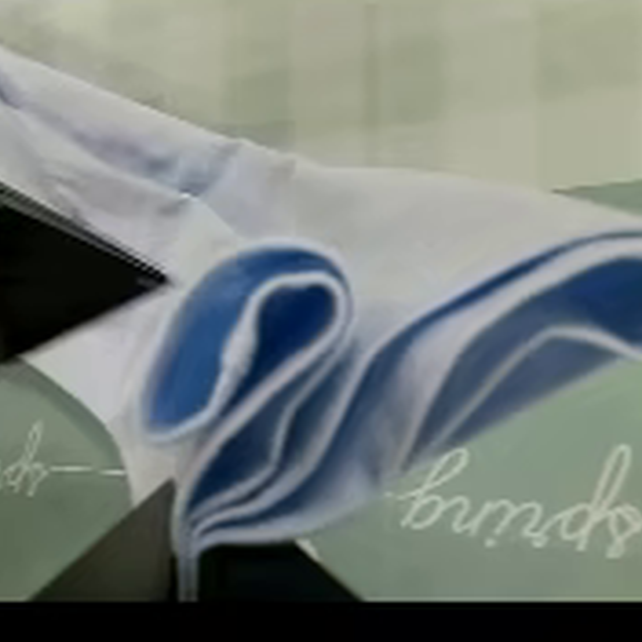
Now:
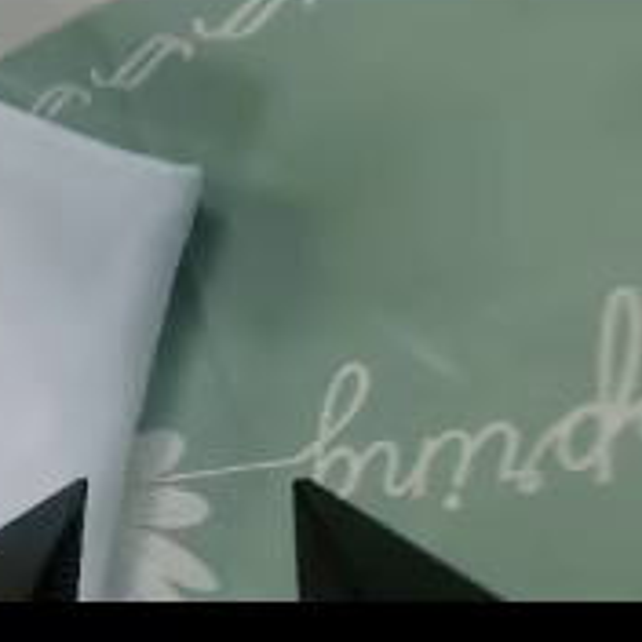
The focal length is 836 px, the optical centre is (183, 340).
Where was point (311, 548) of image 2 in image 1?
on the gripper
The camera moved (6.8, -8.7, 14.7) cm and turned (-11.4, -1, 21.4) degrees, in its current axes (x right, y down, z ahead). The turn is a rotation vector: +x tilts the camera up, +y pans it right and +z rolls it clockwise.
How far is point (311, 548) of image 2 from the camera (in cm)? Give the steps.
Match in image 1: it moves with the camera, so can't triangulate
Estimated depth ≈ 17.7 cm
